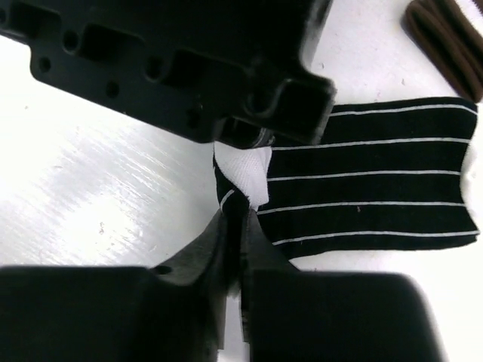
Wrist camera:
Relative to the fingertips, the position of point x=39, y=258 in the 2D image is lower.
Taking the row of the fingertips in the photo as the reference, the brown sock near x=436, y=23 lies above it.
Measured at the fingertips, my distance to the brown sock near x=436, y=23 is 15.0 centimeters.
